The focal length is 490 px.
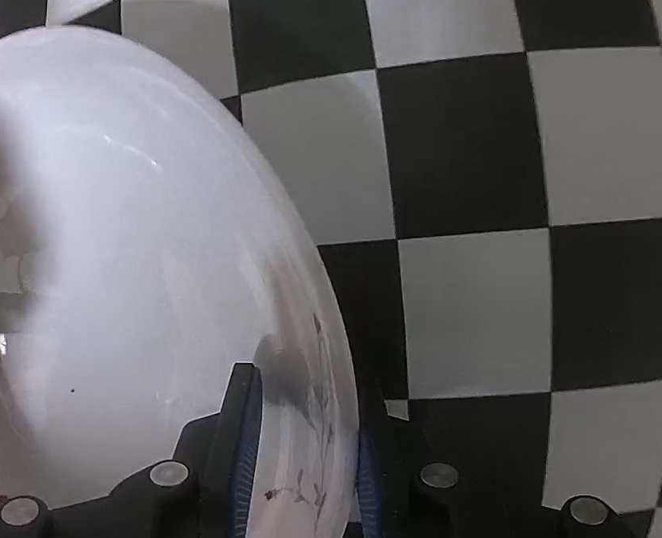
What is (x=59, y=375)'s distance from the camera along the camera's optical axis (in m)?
0.148

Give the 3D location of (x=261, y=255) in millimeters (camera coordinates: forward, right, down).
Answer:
(121, -17, -3)

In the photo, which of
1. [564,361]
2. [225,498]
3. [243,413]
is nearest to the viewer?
[225,498]

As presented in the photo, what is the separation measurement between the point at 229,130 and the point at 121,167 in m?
0.053

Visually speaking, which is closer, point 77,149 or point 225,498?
point 225,498

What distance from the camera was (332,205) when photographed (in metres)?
0.125

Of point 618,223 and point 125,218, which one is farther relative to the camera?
point 125,218

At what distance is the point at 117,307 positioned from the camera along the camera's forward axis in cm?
13.6

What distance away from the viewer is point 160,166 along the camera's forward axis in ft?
0.408

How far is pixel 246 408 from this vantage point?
96 mm

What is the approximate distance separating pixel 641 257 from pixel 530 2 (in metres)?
0.068

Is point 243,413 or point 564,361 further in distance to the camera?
point 564,361

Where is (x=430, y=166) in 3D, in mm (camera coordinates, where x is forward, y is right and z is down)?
(117, 24, -25)

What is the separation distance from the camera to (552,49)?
104 mm

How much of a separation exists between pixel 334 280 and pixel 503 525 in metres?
0.078

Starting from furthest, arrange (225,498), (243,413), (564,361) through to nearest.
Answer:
1. (564,361)
2. (243,413)
3. (225,498)

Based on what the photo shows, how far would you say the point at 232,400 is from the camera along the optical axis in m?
0.097

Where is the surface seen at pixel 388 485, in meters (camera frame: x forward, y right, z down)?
(0.077, 0.010, 0.036)

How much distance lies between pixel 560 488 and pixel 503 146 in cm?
9.5

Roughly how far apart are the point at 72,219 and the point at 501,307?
4.92 inches

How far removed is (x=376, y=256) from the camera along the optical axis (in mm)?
124

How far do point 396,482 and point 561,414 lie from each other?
6.4cm

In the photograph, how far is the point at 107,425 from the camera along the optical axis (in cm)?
14.5
